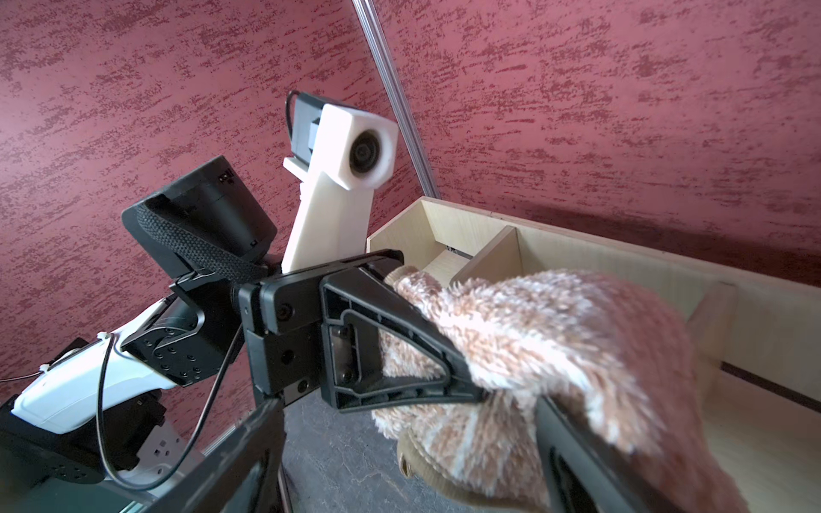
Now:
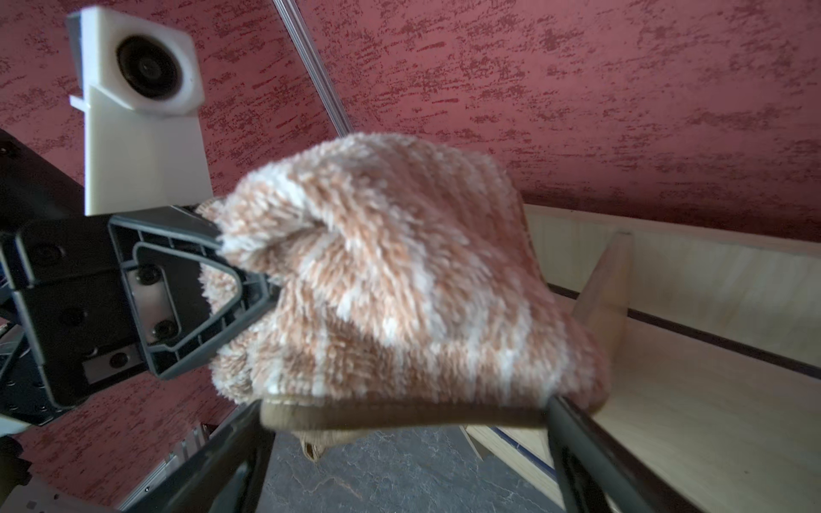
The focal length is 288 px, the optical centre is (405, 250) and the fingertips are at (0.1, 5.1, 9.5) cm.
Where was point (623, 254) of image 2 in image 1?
[723, 305]
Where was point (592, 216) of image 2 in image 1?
[688, 260]
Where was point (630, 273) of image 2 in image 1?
[729, 326]
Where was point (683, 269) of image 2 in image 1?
[795, 330]
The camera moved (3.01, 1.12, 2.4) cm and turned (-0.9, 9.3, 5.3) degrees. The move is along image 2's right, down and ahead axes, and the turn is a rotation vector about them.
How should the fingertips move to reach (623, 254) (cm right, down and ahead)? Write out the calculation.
In image 1: (723, 305)
Lens distortion: small, but non-square pixels can throw off triangulation
Estimated depth ~ 21.2 cm
Right of the camera = (x - centre x) * depth / focal length = (623 - 405) * 21.2 / 288 = 16.0 cm
Down from the camera = (y - centre y) * depth / focal length = (254 - 250) * 21.2 / 288 = 0.3 cm
Offset = (right, down, depth) - fingertips = (16.0, 0.3, 21.2) - (0.1, 5.1, 9.5) = (15.9, -4.8, 11.7) cm
If I closed now, would that point be between the fingertips? no
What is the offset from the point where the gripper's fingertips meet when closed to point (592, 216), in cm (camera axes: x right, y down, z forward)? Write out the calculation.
In image 1: (688, 260)
Lens distortion: small, but non-square pixels can throw off triangulation
Estimated depth ~ 23.6 cm
Right of the camera ~ 15.3 cm
Down from the camera ~ -2.6 cm
Offset = (right, down, depth) - fingertips = (15.3, -2.6, 23.6) - (0.1, 5.1, 9.5) = (15.2, -7.7, 14.1) cm
If I closed now, would that point be between the fingertips? no
